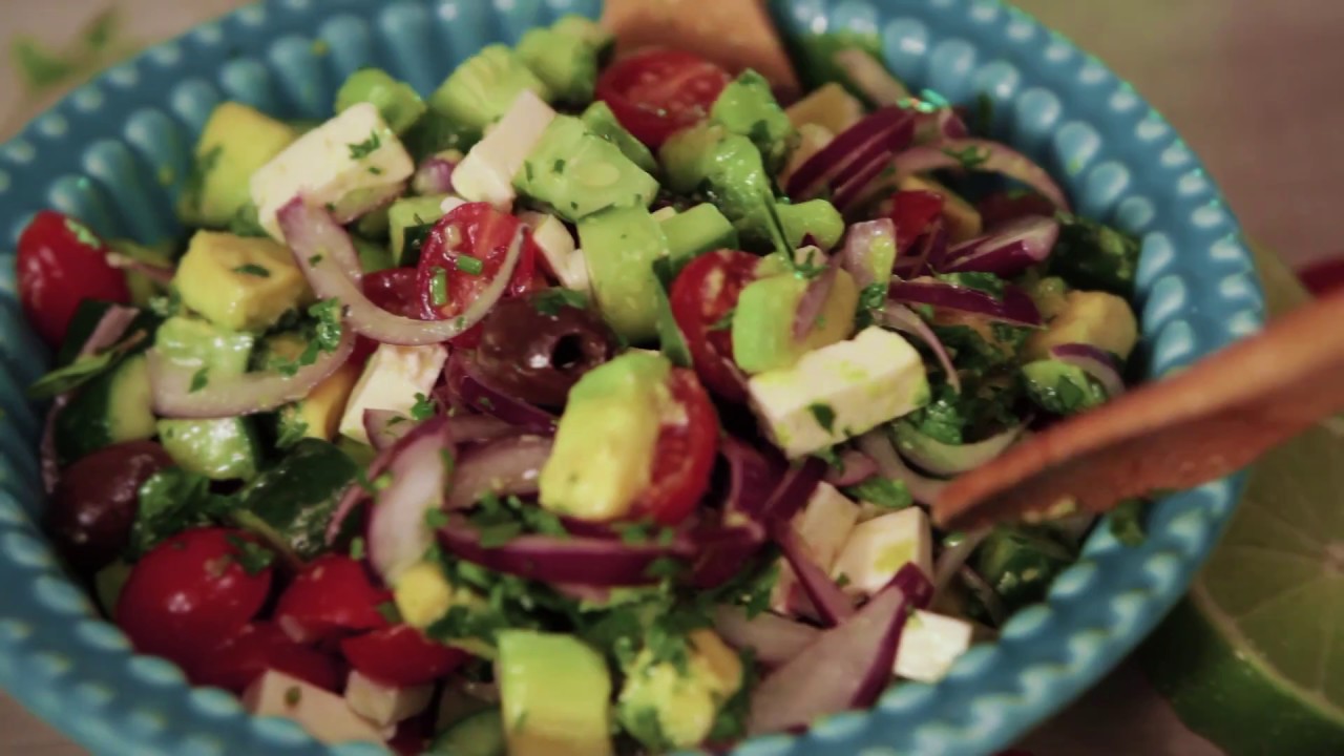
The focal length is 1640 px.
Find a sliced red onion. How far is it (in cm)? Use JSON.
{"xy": [562, 555], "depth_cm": 25.0}
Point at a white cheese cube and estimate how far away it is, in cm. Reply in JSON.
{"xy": [840, 389], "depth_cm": 26.4}
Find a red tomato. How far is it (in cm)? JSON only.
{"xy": [683, 454], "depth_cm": 25.7}
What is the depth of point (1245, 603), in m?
0.29
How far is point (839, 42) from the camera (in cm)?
35.6
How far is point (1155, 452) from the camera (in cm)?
23.9
